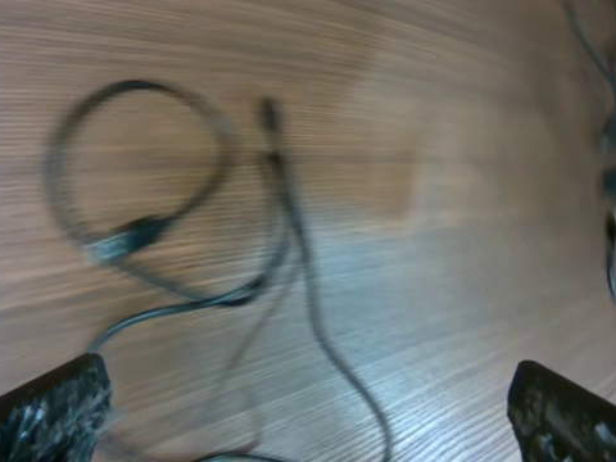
How much extra distance from the camera does the surface at (456, 30) have compared with the surface at (163, 241)?
A. 130 millimetres
B. 61 millimetres
C. 29 millimetres
D. 14 millimetres
=> A
How much extra distance from the camera does the surface at (597, 148) have compared with the surface at (281, 253)?
A. 249 millimetres
B. 122 millimetres
=> A
How much extra distance from the camera does the surface at (561, 339) have compared with the surface at (184, 86)?
A. 374 millimetres
B. 234 millimetres
C. 597 millimetres
D. 147 millimetres
=> B
What is the true 3D distance from the surface at (597, 148) to the surface at (163, 241)?
A. 958 millimetres
B. 1781 millimetres
C. 277 millimetres
D. 515 millimetres
=> D
Not the pixel distance, the real one: how far is the surface at (371, 420) from the surface at (281, 253)?
A. 31 millimetres
B. 135 millimetres
C. 284 millimetres
D. 65 millimetres
=> B
Say the depth of the surface at (371, 420).
A. 175 millimetres
B. 448 millimetres
C. 109 millimetres
D. 280 millimetres
=> D
